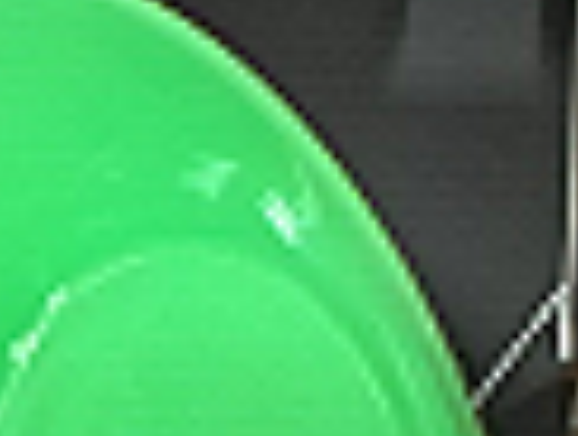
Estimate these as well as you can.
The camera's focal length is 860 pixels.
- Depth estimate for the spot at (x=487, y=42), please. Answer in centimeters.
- 42.2 cm or so.
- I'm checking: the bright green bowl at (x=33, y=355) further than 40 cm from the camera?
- No.
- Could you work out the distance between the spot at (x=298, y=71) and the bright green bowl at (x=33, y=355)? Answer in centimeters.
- I get 28.5 cm.
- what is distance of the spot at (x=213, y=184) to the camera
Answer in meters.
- Roughly 0.163 m from the viewpoint.
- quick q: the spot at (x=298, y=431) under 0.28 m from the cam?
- Yes.
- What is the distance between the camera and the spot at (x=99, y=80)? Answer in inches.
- I'd estimate 6.2 in.
